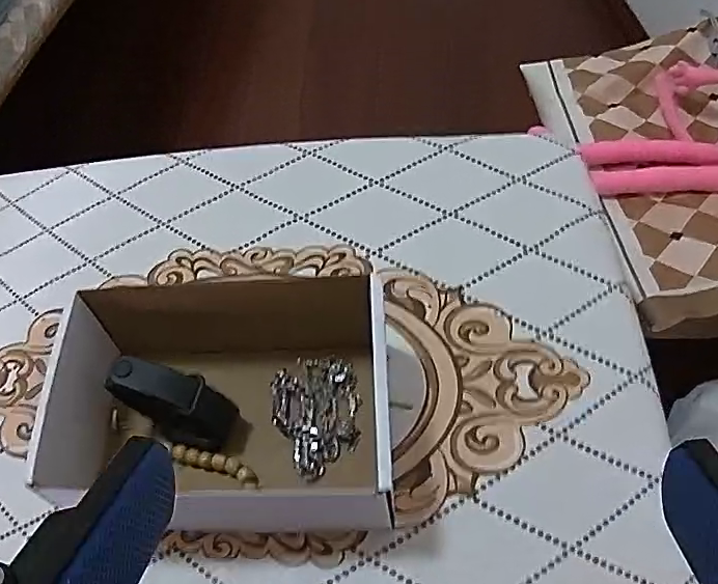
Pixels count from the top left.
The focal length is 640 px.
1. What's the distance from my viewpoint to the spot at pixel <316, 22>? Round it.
Roughly 144 centimetres.
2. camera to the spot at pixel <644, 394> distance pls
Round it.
35 centimetres from the camera.
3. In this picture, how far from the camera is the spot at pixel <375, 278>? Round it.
33 centimetres.
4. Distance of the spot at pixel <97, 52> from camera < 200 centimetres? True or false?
True.
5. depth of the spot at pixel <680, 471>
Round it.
Maybe 10 centimetres.
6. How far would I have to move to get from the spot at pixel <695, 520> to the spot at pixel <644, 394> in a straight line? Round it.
Somewhere around 28 centimetres.
